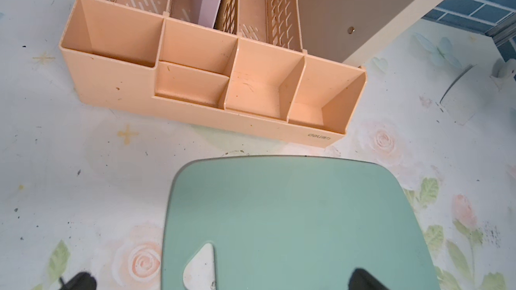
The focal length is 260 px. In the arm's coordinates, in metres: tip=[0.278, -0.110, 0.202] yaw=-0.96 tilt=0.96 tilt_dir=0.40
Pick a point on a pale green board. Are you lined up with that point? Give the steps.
Pale green board: pixel (298, 219)
Where the gripper would land, going straight down: (165, 269)
Error right in the picture ~ 0.154 m
Error up in the picture ~ 0.049 m
Picture right, in the arm's axes = (cos(yaw), sin(yaw)) = (cos(-0.96), sin(-0.96)) = (0.574, -0.819)
Picture up, in the arm's axes = (-sin(yaw), cos(yaw)) = (0.819, 0.574)
Move = error right * picture right + error up * picture up = 0.154 * (0.574, -0.819) + 0.049 * (0.819, 0.574) = (0.129, -0.098) m
New position = tip + move = (0.278, -0.110) + (0.129, -0.098) = (0.407, -0.208) m
Length of the move = sqrt(0.129**2 + (-0.098)**2) = 0.162 m
Lined up (within 0.02 m)? 0.162 >= 0.02, so no
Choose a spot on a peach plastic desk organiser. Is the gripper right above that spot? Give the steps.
Peach plastic desk organiser: pixel (274, 87)
Where the gripper would land, going straight down: (165, 269)
Error right in the picture ~ 0.120 m
Error up in the picture ~ 0.199 m
Picture right, in the arm's axes = (cos(yaw), sin(yaw)) = (cos(-0.96), sin(-0.96)) = (0.574, -0.819)
Picture up, in the arm's axes = (-sin(yaw), cos(yaw)) = (0.819, 0.574)
Move = error right * picture right + error up * picture up = 0.120 * (0.574, -0.819) + 0.199 * (0.819, 0.574) = (0.232, 0.016) m
New position = tip + move = (0.278, -0.110) + (0.232, 0.016) = (0.510, -0.094) m
Length of the move = sqrt(0.232**2 + 0.016**2) = 0.233 m
Lined up (within 0.02 m)? 0.233 >= 0.02, so no
